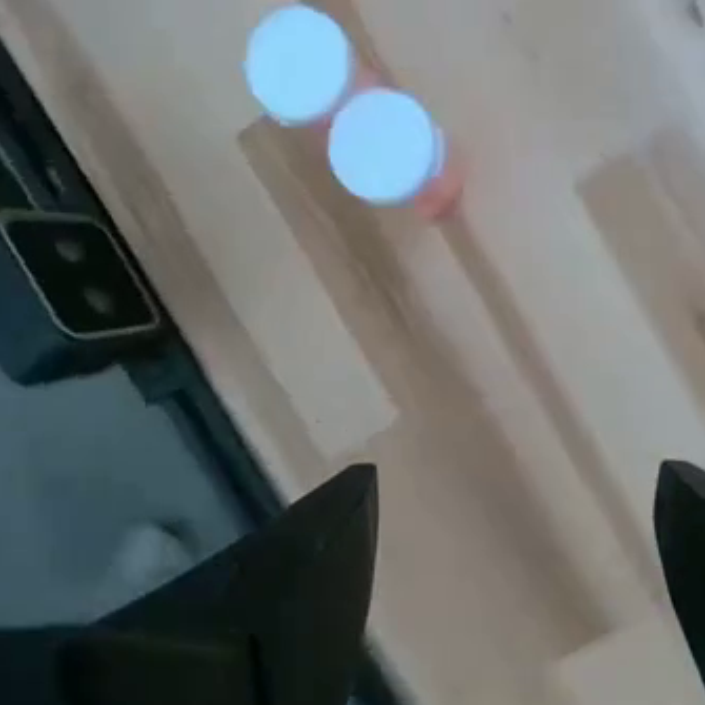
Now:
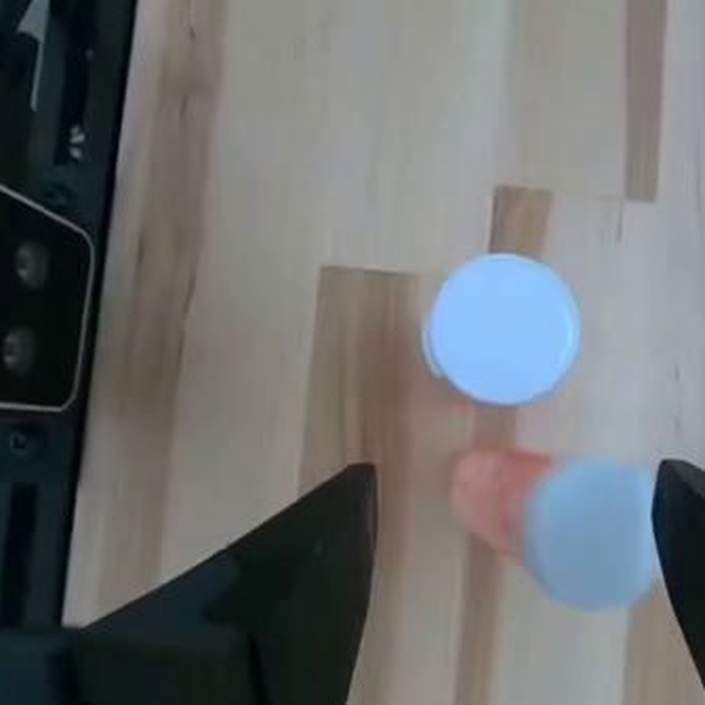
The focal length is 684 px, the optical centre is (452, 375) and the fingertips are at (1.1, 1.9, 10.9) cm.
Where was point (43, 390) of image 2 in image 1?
[131, 316]
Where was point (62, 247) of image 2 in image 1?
[83, 235]
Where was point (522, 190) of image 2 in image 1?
out of view
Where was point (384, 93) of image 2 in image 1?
out of view
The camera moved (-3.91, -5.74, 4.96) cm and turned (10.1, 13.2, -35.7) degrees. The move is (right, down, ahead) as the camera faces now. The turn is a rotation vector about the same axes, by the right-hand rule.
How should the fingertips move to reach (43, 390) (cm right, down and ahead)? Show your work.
Same point in image 1: (131, 316)
Lens distortion: small
With the camera's turn undone = (131, 316) rotated by (-10.1, -13.2, 35.7) degrees = (8, 183)
Parallax in y = 183 - 390 = -207 px
Pixels from centre = 183 - 375 = -192 px
Depth = (focal length · move down - pixels from centre · move ahead) / parallax = (684 · (-5.74) - (-192) · 4.96) / (-207) = (-3926.16 - (-952.32)) / (-207) = -2973.84 / (-207) = 14.4 cm
Right of the camera = (x - centre x) · depth / focal length = (43 - 452) · 14.4 / 684 = -8.6 cm
Down from the camera = (y - centre y) · depth / focal length = (390 - 375) · 14.4 / 684 = 0.3 cm
From the fingertips = (right, down, depth) - fingertips = (-8.6, 0.3, 14.4) - (1.1, 1.9, 10.9) = (-9.7, -1.6, 3.5) cm
Would the fingertips close on that exact spot? no
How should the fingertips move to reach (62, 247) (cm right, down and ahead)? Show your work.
Same point in image 1: (83, 235)
Lens distortion: small
With the camera's turn undone = (83, 235) rotated by (-10.1, -13.2, 35.7) degrees = (24, 85)
Parallax in y = 85 - 247 = -162 px
Pixels from centre = 85 - 375 = -290 px
Depth = (focal length · move down - pixels from centre · move ahead) / parallax = (684 · (-5.74) - (-290) · 4.96) / (-162) = (-3926.16 - (-1438.4)) / (-162) = -2487.76 / (-162) = 15.4 cm
Right of the camera = (x - centre x) · depth / focal length = (62 - 452) · 15.4 / 684 = -8.8 cm
Down from the camera = (y - centre y) · depth / focal length = (247 - 375) · 15.4 / 684 = -2.9 cm
From the fingertips = (right, down, depth) - fingertips = (-8.8, -2.9, 15.4) - (1.1, 1.9, 10.9) = (-9.9, -4.8, 4.5) cm
Would the fingertips close on that exact spot? no
